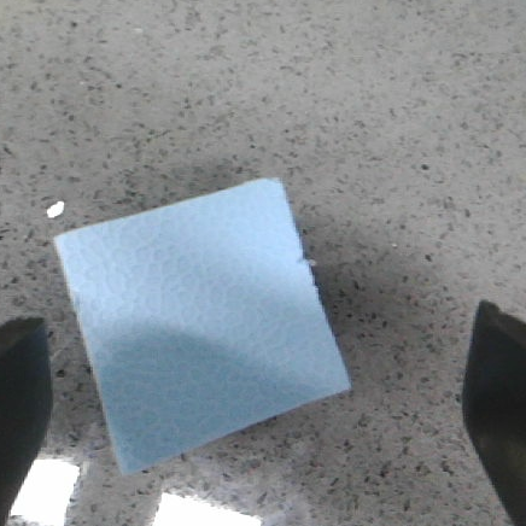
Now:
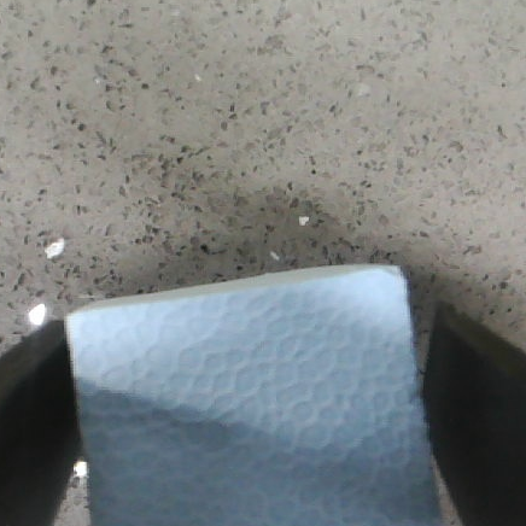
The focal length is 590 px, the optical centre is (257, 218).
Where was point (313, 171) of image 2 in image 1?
[251, 146]
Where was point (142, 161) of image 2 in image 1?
[120, 142]
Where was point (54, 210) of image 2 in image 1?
[53, 180]
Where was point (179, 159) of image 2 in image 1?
[148, 140]
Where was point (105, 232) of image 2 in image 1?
[94, 196]
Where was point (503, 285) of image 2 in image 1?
[402, 226]
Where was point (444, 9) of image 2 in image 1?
[344, 24]
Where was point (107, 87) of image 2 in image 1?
[90, 88]
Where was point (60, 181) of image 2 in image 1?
[57, 158]
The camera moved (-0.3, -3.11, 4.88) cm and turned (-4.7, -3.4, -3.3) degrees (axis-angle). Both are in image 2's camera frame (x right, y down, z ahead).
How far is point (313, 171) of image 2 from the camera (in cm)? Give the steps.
Same point in image 1: (251, 146)
Lens distortion: small
Without the rotation = (251, 146) rotated by (4.7, 3.4, 3.3) degrees = (292, 97)
Disparity in y = 97 - 171 = -74 px
Pixels from centre = 97 - 218 = -121 px
Depth = (focal length · move down - pixels from centre · move ahead) / disparity = (590 · (-3.11) - (-121) · 4.88) / (-74) = (-1834.9 - (-590.48)) / (-74) = -1244.42 / (-74) = 16.8 cm
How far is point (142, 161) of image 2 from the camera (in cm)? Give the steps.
Same point in image 1: (120, 142)
Lens distortion: small
Without the rotation = (120, 142) rotated by (4.7, 3.4, 3.3) degrees = (161, 87)
Disparity in y = 87 - 161 = -74 px
Pixels from centre = 87 - 218 = -131 px
Depth = (focal length · move down - pixels from centre · move ahead) / disparity = (590 · (-3.11) - (-131) · 4.88) / (-74) = (-1834.9 - (-639.28)) / (-74) = -1195.62 / (-74) = 16.2 cm
